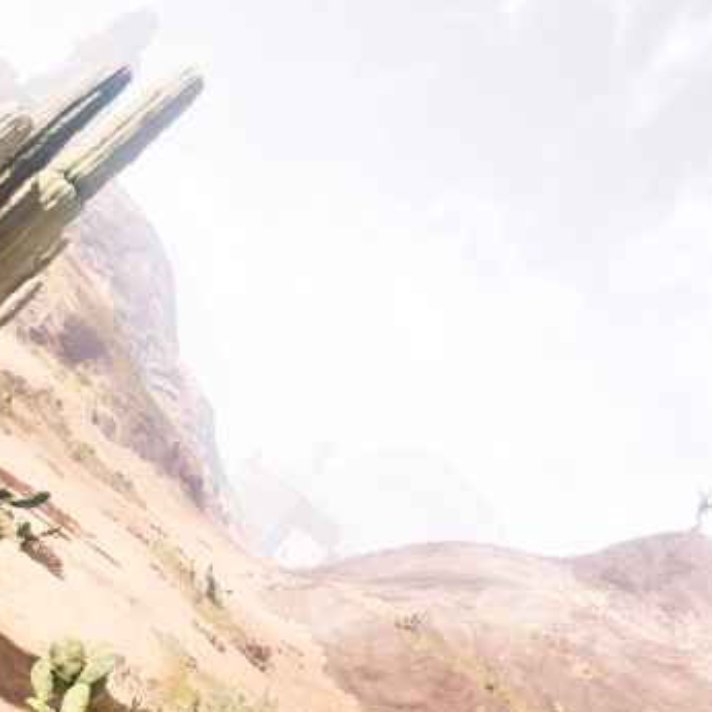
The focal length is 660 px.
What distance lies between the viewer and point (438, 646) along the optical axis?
1956 cm

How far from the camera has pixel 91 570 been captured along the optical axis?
26.6ft

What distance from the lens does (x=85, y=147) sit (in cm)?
380

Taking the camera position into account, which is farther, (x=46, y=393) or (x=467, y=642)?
(x=46, y=393)

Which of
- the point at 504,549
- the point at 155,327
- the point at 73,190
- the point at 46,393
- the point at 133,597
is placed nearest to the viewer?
the point at 73,190

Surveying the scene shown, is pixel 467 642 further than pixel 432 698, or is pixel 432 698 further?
pixel 467 642

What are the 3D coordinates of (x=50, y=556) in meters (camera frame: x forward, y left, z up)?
(7.19, 3.47, -2.25)

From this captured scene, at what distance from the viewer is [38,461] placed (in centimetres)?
1231

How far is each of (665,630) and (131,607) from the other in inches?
1396

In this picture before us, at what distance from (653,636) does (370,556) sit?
24.2 m

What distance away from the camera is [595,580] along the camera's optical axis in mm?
43032

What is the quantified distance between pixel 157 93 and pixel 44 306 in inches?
1438

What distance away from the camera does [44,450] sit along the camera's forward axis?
14.3 metres

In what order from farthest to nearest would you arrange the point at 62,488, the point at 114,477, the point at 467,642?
the point at 467,642
the point at 114,477
the point at 62,488

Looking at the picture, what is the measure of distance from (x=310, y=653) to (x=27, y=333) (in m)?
24.5

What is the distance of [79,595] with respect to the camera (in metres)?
6.73

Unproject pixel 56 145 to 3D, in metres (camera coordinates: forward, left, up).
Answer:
(3.94, 1.91, 1.34)

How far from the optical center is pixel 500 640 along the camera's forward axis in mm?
22153

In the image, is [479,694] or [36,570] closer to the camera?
[36,570]

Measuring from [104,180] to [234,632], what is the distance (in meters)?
10.7

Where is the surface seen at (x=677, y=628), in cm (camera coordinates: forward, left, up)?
(3753, -1644, -1411)

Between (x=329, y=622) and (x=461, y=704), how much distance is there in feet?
19.1

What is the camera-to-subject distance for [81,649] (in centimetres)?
332
